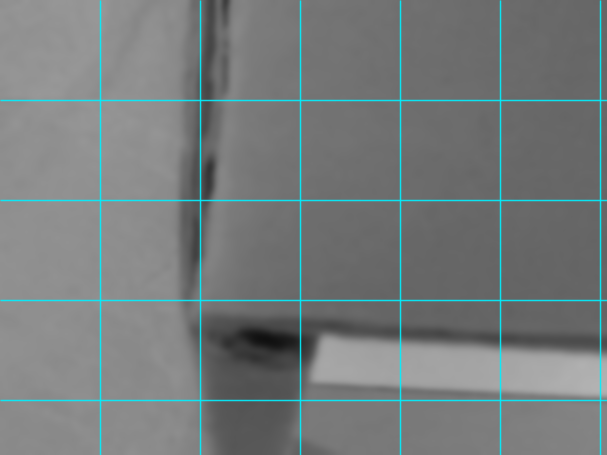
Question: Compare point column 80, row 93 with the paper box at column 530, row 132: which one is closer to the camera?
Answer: The paper box at column 530, row 132 is nearer.

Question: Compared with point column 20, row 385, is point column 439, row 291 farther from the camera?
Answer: no

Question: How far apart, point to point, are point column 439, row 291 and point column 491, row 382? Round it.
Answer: Looks like 11 centimeters.

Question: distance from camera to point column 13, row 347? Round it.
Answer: Roughly 14 centimeters.

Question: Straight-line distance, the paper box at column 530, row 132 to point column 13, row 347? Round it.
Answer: I'd say 12 centimeters.

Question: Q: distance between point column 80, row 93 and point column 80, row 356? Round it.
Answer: 6 centimeters

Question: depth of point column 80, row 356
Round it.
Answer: Estimated at 14 centimeters.

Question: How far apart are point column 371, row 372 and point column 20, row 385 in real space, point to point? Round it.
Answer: That's roughly 7 centimeters.

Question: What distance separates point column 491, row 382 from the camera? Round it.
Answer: It's 14 centimeters away.

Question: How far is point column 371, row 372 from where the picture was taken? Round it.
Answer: About 14 centimeters.

